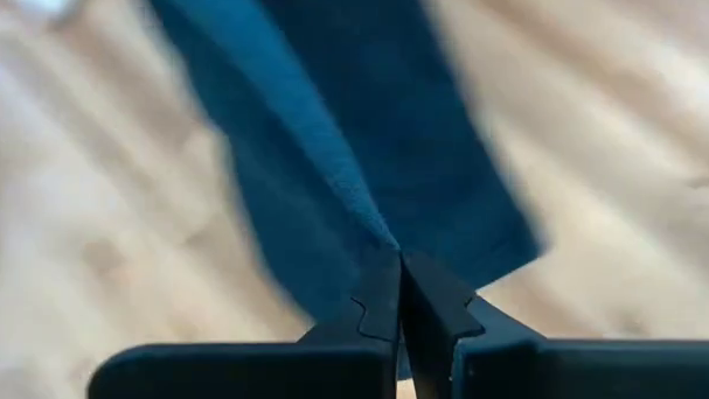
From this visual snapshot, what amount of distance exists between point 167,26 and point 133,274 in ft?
0.68

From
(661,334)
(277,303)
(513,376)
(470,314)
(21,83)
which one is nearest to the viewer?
(513,376)

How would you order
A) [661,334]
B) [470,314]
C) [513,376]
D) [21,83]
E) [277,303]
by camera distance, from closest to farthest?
[513,376] → [470,314] → [661,334] → [277,303] → [21,83]

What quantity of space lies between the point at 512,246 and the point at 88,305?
0.36 metres

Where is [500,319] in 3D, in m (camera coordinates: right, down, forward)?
(0.025, 0.021, 0.064)

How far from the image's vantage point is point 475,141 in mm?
230

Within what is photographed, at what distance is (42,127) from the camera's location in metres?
0.35

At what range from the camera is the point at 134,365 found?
1.35 inches

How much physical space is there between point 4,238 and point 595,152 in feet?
1.69

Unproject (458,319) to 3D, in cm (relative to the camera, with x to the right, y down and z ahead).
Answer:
(1.8, 2.0, 6.4)

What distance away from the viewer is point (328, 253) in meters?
0.26

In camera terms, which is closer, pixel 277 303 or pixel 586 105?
pixel 586 105

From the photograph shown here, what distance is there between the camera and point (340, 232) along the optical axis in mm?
260

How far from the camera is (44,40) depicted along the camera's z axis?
346 millimetres

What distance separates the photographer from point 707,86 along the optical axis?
0.628 feet

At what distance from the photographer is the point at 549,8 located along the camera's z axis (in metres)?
0.21

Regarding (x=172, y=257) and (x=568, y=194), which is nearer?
(x=568, y=194)

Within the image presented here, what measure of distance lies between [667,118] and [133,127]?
37.2 centimetres

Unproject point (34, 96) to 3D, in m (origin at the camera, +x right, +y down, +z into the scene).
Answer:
(-0.296, -0.095, 0.354)

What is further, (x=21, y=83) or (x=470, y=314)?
(x=21, y=83)

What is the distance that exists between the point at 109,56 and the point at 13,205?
18.4 centimetres

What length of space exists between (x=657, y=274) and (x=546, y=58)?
13.6 cm

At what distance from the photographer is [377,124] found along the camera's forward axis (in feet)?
0.81
